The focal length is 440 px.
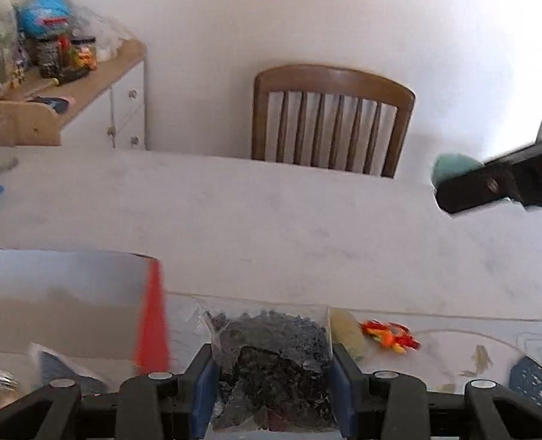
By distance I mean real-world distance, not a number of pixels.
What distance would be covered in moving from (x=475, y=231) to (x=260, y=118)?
0.746m

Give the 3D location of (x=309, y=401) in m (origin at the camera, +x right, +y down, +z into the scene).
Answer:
(0.011, 0.054, 0.125)

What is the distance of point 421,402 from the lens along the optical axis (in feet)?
0.285

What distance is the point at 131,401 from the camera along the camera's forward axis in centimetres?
8.5

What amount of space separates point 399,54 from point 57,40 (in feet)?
3.027

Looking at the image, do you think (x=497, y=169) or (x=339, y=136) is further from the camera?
(x=339, y=136)

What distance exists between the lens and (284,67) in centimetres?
113.1

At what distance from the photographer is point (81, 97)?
820 mm

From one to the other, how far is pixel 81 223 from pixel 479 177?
1.498 feet

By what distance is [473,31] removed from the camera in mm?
1140

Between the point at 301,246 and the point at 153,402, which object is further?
the point at 301,246

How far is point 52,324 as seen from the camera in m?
0.313

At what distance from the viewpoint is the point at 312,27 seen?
45.53 inches

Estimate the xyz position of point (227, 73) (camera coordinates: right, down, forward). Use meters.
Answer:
(-0.123, -0.421, 1.230)

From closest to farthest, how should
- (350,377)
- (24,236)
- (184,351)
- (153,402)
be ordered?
(153,402), (350,377), (184,351), (24,236)

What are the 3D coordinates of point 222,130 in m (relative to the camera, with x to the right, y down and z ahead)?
(-0.145, -0.271, 1.319)

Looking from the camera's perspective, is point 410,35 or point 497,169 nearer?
point 497,169

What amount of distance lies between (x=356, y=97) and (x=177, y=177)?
754 mm

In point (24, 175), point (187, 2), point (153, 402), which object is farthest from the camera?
point (187, 2)

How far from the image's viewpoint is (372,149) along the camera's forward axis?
4.151 feet

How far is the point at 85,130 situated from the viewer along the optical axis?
81.9 cm

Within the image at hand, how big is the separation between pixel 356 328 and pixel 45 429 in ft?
1.091

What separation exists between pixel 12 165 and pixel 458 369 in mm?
660
